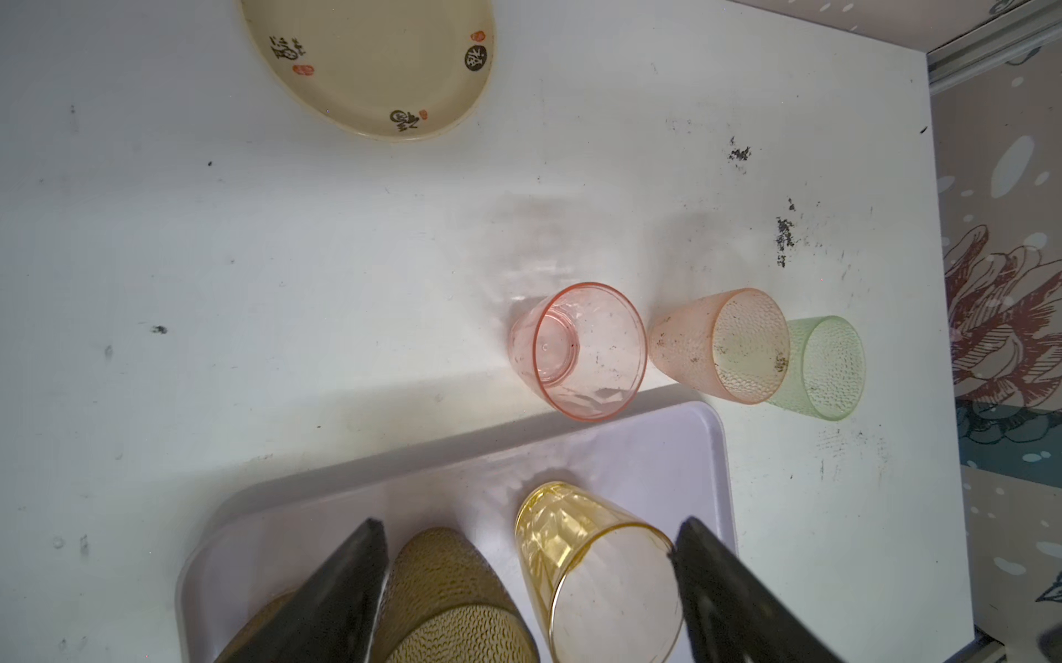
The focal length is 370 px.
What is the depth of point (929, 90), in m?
0.47
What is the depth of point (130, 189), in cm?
20.3
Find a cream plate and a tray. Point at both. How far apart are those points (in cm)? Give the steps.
Cream plate: at (385, 65), depth ≈ 24.8 cm
Tray: at (650, 461), depth ≈ 31.1 cm
Difference across the image ≈ 33.3 cm
Depth difference = 31.1 − 24.8 = 6.3 cm
Straight-line distance = √(difference across the image² + depth difference²) = √(33.3² + 6.3²) = 33.9 cm
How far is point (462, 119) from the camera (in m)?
0.25
